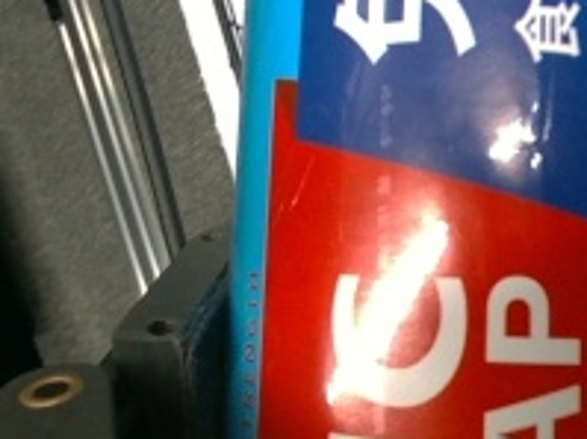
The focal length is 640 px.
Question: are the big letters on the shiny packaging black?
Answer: no, they're white

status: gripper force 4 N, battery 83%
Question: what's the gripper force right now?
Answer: the gripper force is 4 N.

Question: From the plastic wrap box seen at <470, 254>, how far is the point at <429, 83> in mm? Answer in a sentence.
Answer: The estimated distance from the point at <429, 83> to the plastic wrap box seen at <470, 254> is 18 mm.

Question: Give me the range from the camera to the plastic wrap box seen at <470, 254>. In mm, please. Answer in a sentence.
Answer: Relative to the camera, the plastic wrap box seen at <470, 254> sits at a depth of 60 mm.

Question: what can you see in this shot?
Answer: a shiny printed box, metal rods, dark gripper parts

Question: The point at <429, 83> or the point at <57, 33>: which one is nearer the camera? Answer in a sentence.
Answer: Looking at the point at <429, 83> and the point at <57, 33>, the camera sits closer to the point at <429, 83>.

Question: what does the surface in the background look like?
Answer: rough, speckled grey, like carpet

